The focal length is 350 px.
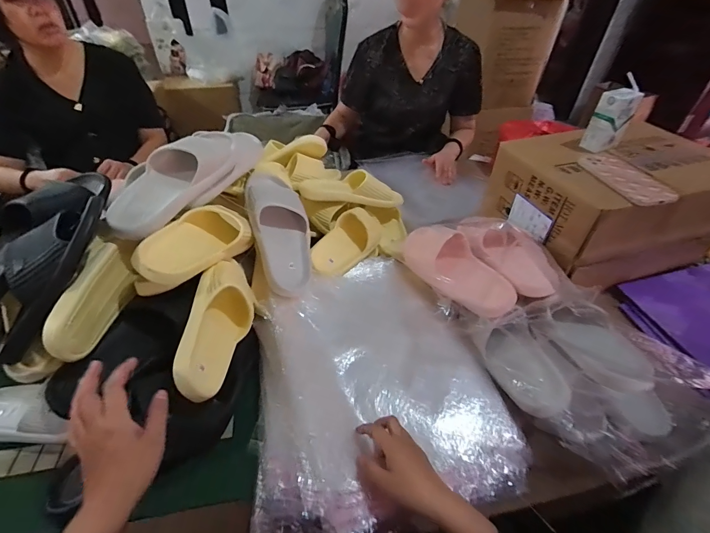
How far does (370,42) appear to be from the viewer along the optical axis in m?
1.064

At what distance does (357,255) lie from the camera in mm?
734

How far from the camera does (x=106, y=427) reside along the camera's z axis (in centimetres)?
33.8

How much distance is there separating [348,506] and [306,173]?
66.9 centimetres

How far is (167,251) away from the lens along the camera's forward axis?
509mm

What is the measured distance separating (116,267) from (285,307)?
0.259 meters

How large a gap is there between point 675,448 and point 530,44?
1689 millimetres

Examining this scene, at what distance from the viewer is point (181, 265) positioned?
0.511 m

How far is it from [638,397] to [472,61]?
3.144 ft

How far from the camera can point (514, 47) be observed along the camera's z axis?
1.569 meters

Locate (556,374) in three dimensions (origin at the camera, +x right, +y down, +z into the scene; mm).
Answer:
(278, 149, 482)

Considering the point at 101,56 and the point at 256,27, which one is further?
the point at 256,27

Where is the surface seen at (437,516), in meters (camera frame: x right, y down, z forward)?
(0.088, 0.268, 0.376)

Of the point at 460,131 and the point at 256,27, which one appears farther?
the point at 256,27

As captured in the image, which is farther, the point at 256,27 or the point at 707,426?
the point at 256,27

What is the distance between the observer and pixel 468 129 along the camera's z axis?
1152 mm

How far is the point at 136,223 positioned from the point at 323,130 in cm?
76.0

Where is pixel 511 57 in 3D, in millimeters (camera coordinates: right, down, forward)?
(714, -955, 1594)

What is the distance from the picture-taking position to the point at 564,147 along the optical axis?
0.685 meters

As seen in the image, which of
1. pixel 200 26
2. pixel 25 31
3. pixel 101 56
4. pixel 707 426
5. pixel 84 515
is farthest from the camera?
pixel 200 26

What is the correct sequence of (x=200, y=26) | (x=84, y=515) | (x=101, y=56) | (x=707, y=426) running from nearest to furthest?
(x=84, y=515) → (x=707, y=426) → (x=101, y=56) → (x=200, y=26)

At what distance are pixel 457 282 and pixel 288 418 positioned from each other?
352mm

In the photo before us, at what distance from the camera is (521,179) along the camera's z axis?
2.260ft
